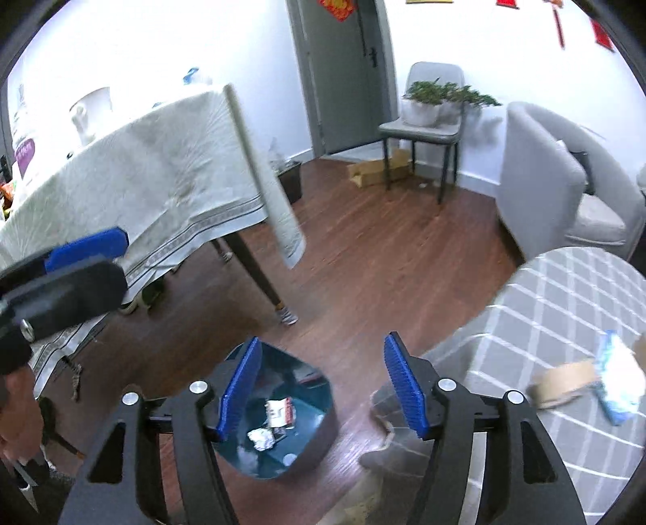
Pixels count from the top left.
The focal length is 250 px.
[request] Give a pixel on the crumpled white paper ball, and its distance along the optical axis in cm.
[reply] (260, 438), 50.0 centimeters
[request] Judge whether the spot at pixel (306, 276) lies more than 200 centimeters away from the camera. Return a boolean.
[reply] false
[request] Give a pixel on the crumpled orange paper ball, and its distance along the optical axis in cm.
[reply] I can't find the crumpled orange paper ball in this picture.
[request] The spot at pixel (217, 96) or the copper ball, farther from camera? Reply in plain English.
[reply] I can't tell, because I don't see any copper ball.
